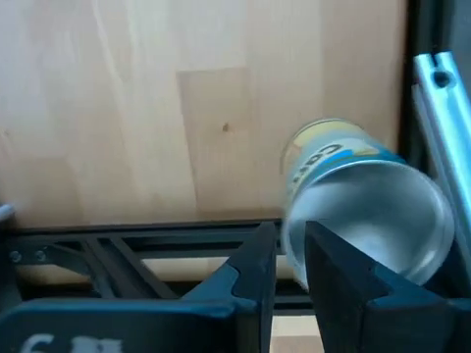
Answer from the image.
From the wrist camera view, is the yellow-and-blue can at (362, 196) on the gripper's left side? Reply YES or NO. NO
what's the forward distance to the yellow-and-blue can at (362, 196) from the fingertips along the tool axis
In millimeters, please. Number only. 16
